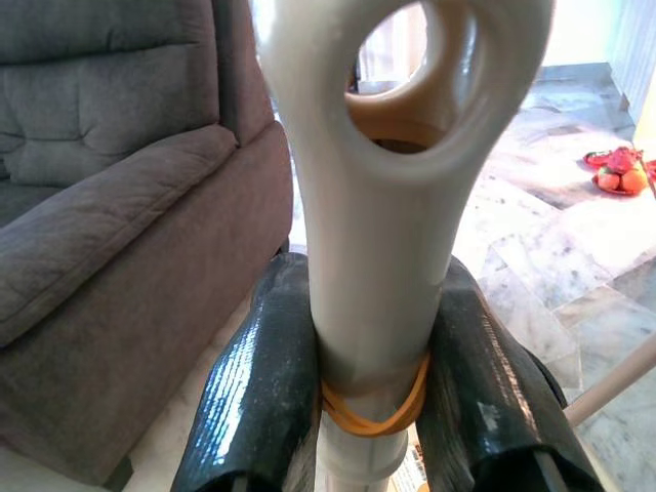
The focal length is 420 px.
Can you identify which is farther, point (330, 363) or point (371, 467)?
point (371, 467)

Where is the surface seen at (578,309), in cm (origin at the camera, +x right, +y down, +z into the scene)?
(62.6, 16.5, 105.4)

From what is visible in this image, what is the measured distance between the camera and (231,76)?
3.238 feet

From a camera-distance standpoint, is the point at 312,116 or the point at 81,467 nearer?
the point at 312,116

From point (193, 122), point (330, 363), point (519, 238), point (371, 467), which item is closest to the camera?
point (330, 363)

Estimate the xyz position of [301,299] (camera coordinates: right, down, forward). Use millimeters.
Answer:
(-5, 9, 71)

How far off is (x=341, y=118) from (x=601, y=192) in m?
1.68

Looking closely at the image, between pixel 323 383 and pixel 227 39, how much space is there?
105.1cm

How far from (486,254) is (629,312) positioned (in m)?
0.39

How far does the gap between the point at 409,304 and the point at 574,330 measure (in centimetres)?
112.2

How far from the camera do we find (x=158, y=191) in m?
0.82

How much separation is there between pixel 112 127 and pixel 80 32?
0.21 m

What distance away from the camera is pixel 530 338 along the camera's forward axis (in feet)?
3.30

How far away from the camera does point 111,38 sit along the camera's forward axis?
2.926 ft

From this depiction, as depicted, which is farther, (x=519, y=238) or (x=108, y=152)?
(x=519, y=238)

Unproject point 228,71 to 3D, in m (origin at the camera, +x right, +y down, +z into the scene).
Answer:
(-0.245, -0.408, 0.982)

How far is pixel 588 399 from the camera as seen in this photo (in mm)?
389

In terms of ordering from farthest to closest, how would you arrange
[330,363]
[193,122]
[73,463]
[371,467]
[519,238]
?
[519,238], [193,122], [73,463], [371,467], [330,363]

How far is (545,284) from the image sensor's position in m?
1.14

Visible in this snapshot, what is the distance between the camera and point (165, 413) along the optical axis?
3.243 feet

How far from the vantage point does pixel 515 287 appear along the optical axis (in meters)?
1.15

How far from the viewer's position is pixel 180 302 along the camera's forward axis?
87.3cm

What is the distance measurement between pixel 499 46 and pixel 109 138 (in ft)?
3.51
